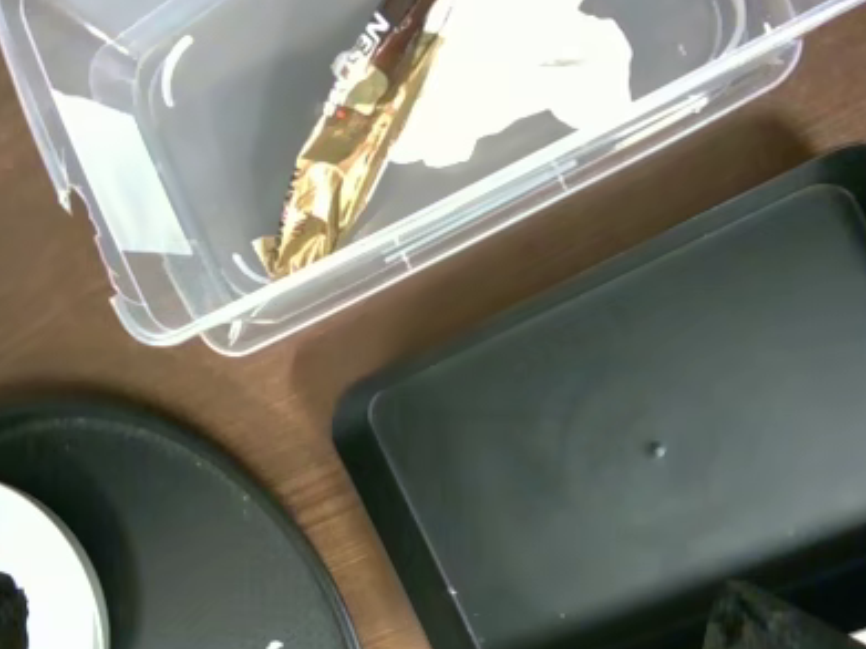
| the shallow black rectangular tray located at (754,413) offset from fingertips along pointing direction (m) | 0.22 |
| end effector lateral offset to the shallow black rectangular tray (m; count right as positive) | 0.18 |
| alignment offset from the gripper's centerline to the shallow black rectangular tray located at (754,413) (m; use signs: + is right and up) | [0.18, -0.09] |
